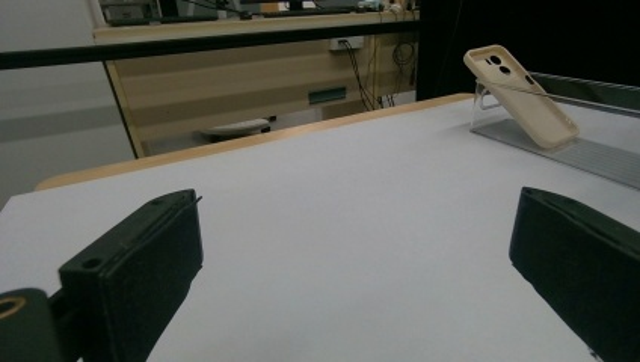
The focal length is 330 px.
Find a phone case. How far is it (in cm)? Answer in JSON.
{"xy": [547, 124], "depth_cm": 40.0}
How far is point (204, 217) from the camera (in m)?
0.306
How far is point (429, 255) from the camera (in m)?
0.247
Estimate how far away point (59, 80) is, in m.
1.120
